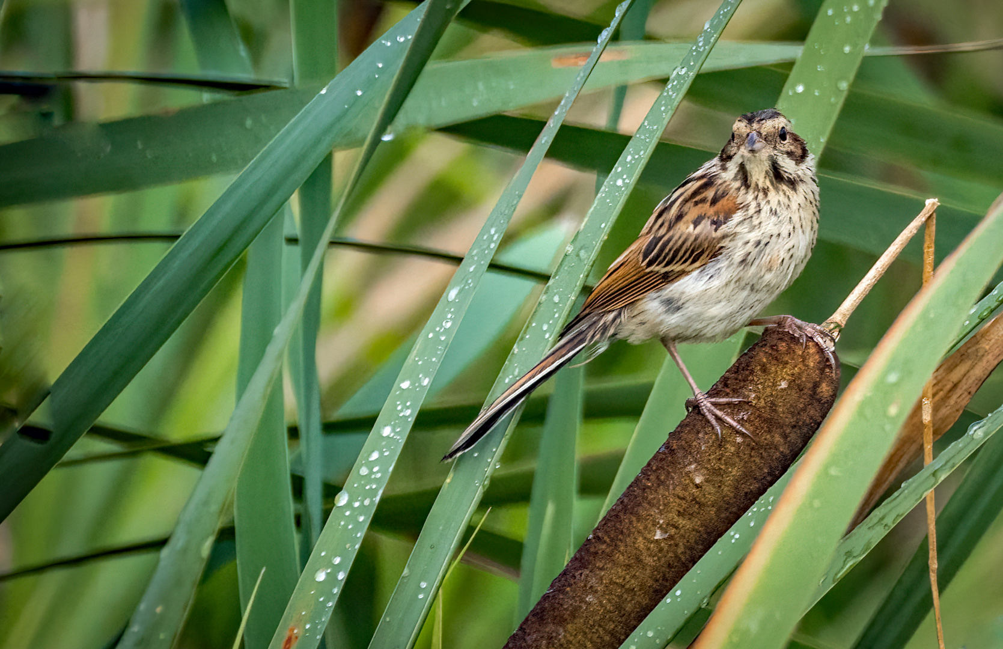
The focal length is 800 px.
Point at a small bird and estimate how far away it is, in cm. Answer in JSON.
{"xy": [698, 265], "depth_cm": 26.8}
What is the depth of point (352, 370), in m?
0.343
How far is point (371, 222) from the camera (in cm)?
36.7
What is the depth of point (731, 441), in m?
0.177
